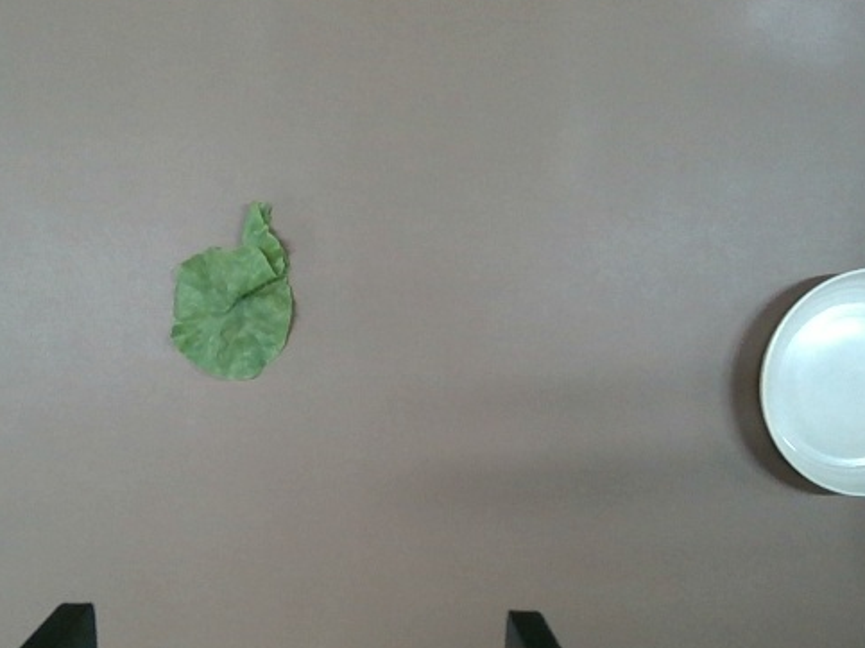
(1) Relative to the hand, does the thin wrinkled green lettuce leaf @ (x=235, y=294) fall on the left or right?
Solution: Left!
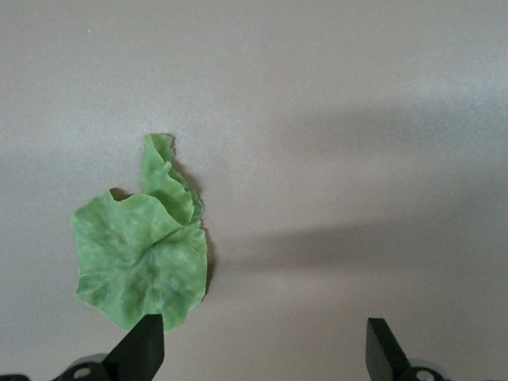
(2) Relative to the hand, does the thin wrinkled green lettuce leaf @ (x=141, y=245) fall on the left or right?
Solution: Left!
